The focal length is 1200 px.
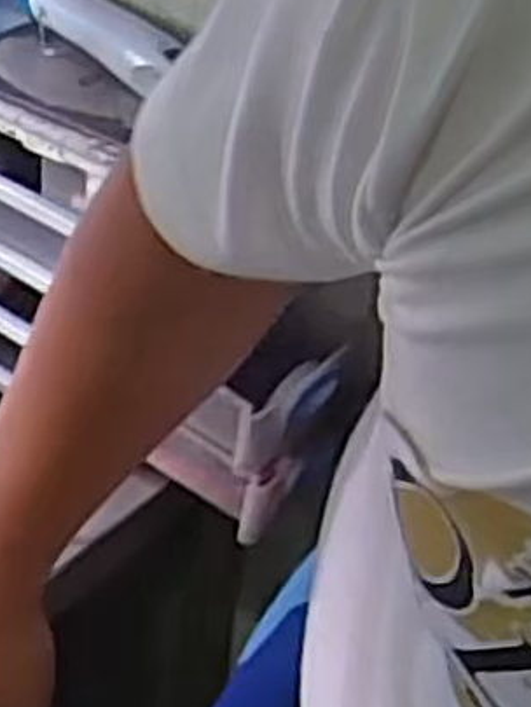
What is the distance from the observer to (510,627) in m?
0.306

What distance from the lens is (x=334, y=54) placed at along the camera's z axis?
0.843 feet

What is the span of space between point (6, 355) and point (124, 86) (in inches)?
10.63

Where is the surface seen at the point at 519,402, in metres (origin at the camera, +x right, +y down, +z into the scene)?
(0.051, 0.009, 0.254)

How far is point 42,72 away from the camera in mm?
909

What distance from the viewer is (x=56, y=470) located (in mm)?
495

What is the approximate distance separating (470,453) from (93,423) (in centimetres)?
24.7

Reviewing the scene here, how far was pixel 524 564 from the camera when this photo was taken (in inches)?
11.18

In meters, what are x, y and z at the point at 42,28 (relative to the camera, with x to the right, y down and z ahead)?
(-0.180, -0.263, 0.944)

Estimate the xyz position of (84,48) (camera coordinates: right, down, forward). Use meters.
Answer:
(-0.139, -0.235, 0.904)

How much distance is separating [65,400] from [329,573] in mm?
124

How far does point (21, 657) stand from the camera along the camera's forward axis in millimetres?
539

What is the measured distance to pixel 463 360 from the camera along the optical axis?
26.3 cm

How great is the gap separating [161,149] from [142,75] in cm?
50.6

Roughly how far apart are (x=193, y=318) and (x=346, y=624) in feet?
0.416

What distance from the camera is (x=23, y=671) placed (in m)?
0.542

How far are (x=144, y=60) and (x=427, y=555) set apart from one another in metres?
0.598

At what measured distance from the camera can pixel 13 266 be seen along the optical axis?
930mm
